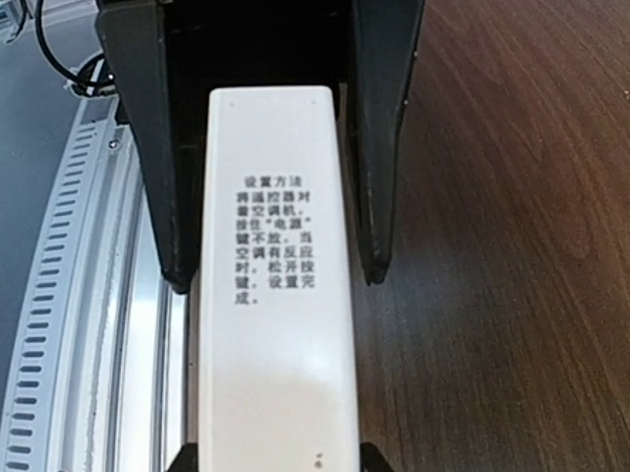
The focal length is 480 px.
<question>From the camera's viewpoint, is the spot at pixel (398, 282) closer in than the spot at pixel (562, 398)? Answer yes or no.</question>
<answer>no</answer>
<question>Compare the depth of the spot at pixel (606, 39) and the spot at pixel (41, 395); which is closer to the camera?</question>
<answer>spot at pixel (41, 395)</answer>
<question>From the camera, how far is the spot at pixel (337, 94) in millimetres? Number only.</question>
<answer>160</answer>
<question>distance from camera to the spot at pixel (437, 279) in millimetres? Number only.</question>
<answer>300</answer>
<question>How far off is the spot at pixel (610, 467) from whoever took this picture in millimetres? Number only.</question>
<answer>221</answer>
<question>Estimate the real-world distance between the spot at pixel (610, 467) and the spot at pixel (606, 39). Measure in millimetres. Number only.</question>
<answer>444</answer>
